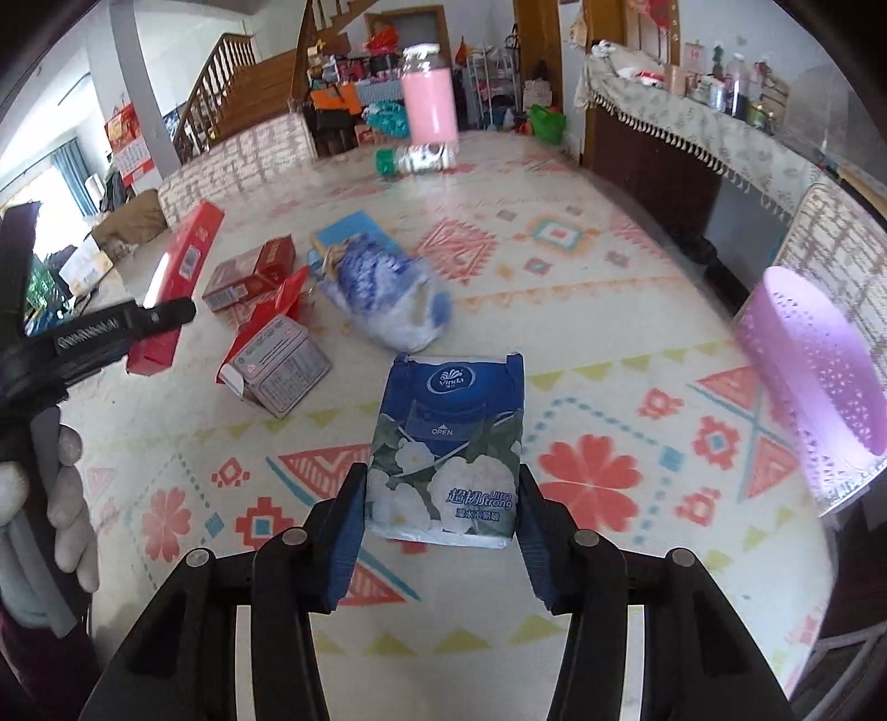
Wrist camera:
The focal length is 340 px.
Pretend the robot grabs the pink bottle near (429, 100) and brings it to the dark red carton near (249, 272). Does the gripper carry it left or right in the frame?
left
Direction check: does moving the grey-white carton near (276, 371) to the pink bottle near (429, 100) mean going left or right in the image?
right
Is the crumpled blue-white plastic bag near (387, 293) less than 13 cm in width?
yes
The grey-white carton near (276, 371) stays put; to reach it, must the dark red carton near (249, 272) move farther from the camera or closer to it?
closer
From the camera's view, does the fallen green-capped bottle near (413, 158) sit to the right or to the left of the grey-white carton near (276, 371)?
right
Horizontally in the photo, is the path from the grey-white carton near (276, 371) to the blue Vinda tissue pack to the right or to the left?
right
